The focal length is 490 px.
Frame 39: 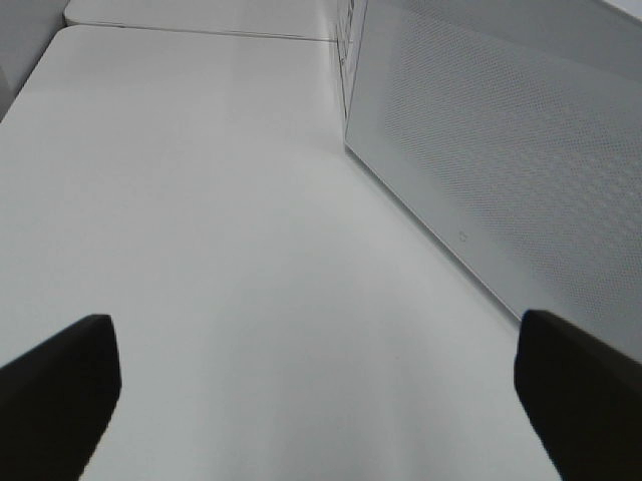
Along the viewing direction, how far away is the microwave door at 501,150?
350 mm
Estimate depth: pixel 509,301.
404 mm
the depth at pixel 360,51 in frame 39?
451 mm
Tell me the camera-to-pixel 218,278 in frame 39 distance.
411 mm
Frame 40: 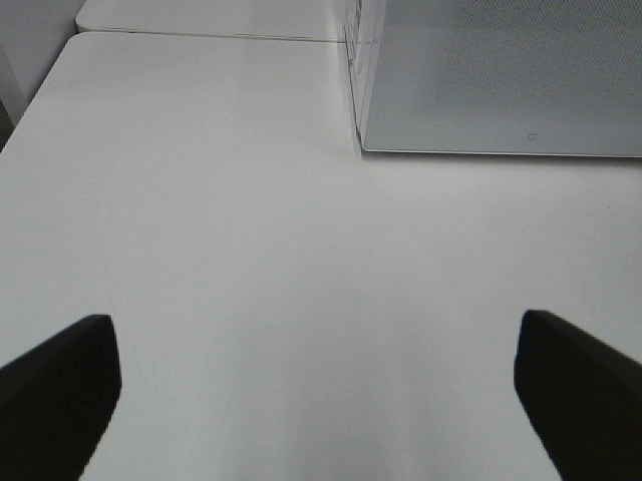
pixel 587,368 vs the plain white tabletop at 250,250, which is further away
the plain white tabletop at 250,250
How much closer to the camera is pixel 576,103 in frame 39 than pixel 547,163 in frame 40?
226 mm
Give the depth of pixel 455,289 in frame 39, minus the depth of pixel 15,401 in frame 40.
339 mm
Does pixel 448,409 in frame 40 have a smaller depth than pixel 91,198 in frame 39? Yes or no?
yes
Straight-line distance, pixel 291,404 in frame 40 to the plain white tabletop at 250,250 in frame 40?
137 mm
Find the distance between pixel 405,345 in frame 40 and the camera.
372 mm
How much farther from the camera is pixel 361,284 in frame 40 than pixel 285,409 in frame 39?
63 mm
